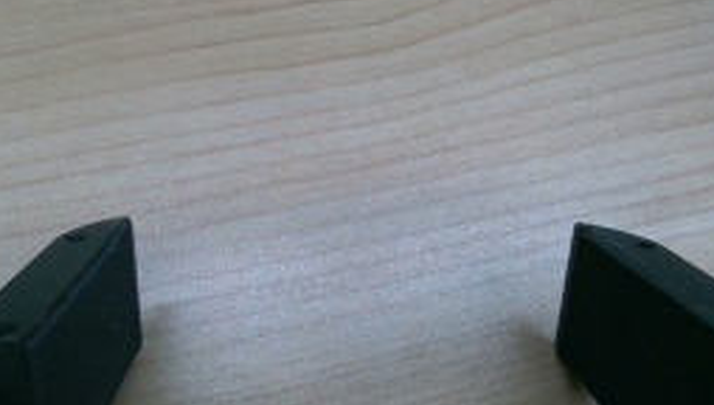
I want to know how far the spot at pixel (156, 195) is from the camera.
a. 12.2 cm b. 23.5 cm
a
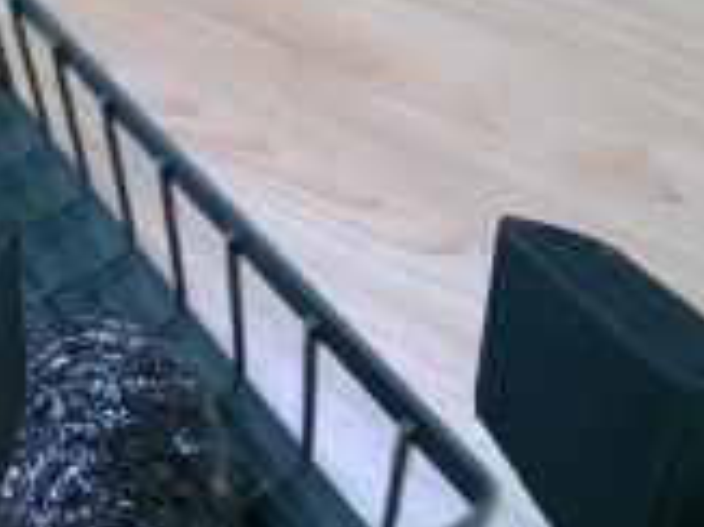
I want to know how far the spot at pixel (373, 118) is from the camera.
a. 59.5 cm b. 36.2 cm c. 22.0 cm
b
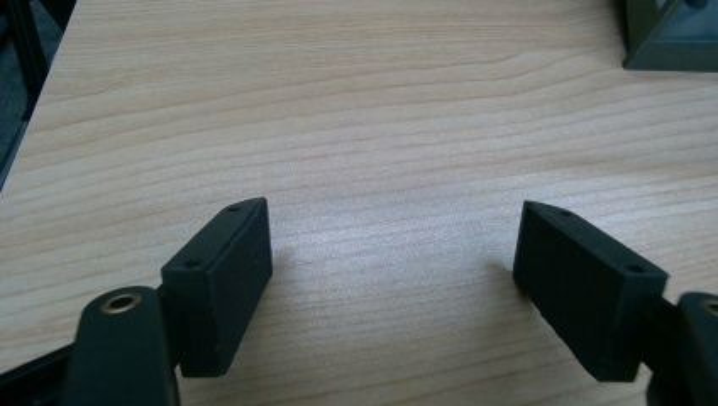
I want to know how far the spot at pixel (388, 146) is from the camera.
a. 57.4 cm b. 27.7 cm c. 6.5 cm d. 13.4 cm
d
